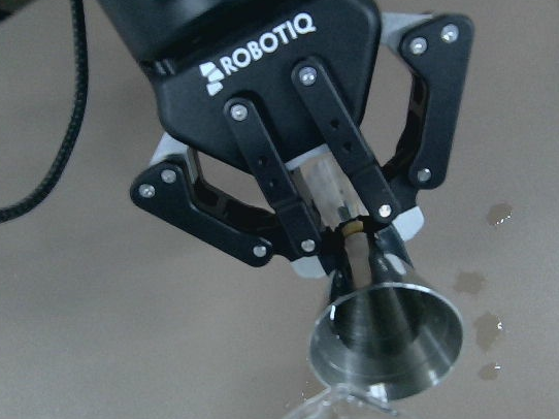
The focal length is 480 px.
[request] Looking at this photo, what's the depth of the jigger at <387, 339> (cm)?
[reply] 15.2
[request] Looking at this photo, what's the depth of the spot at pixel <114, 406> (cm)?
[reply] 35.4
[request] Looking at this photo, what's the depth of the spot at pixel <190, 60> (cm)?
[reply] 14.6
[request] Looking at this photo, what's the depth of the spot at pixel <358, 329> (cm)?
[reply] 15.3
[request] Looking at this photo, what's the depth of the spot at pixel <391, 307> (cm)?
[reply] 15.0
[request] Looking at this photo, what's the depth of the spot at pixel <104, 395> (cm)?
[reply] 35.6
